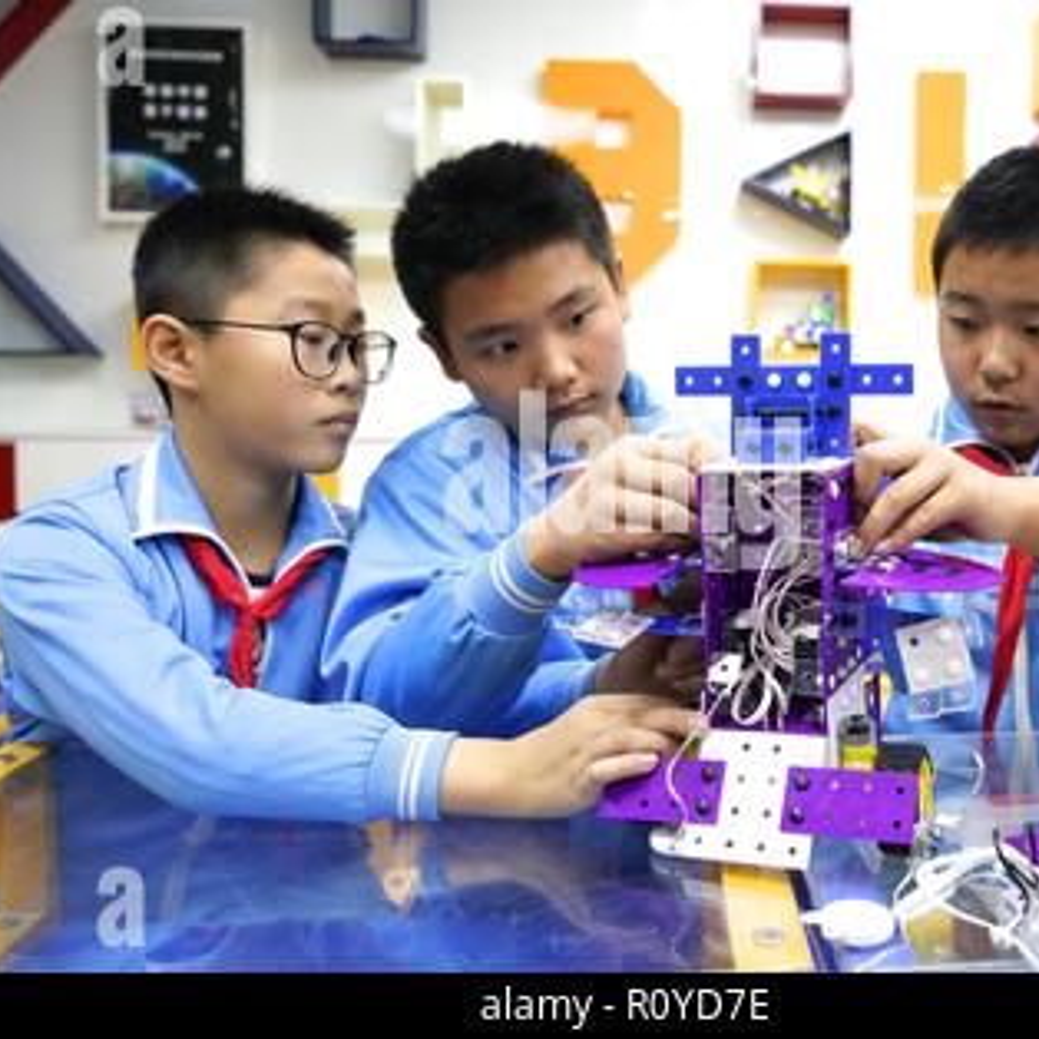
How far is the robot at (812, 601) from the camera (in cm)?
59.3
